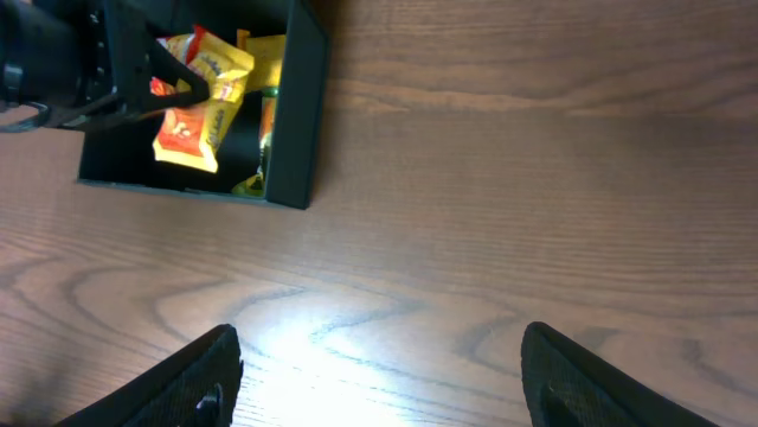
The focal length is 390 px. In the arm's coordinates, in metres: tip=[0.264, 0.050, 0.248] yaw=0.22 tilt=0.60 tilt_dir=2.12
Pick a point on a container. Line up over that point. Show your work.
Container: at (120, 165)
Where the gripper would land: (438, 288)
Error right in the picture: about -0.314 m
Error up in the picture: about 0.118 m
Picture right, in the arm's axes = (cos(yaw), sin(yaw)) = (cos(0.22), sin(0.22)) = (0.976, 0.218)
Picture up, in the arm's axes = (-sin(yaw), cos(yaw)) = (-0.218, 0.976)
Move = error right * picture right + error up * picture up = -0.314 * (0.976, 0.218) + 0.118 * (-0.218, 0.976) = (-0.332, 0.047) m
New position = tip + move = (0.264, 0.050) + (-0.332, 0.047) = (-0.068, 0.097) m
Distance to move = sqrt((-0.332)^2 + 0.047^2) = 0.335 m
Lined up to begin with (within 0.02 m)? 0.335 >= 0.02, so no
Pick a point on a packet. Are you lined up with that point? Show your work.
Packet: at (196, 125)
Where the gripper would land: (438, 288)
Error right in the picture: about -0.191 m
Error up in the picture: about 0.135 m
Picture right, in the arm's axes = (cos(yaw), sin(yaw)) = (cos(0.22), sin(0.22)) = (0.976, 0.218)
Picture up, in the arm's axes = (-sin(yaw), cos(yaw)) = (-0.218, 0.976)
Move = error right * picture right + error up * picture up = -0.191 * (0.976, 0.218) + 0.135 * (-0.218, 0.976) = (-0.216, 0.090) m
New position = tip + move = (0.264, 0.050) + (-0.216, 0.090) = (0.048, 0.140) m
Distance to move = sqrt((-0.216)^2 + 0.090^2) = 0.234 m
Lined up (within 0.02 m)? 0.234 >= 0.02, so no
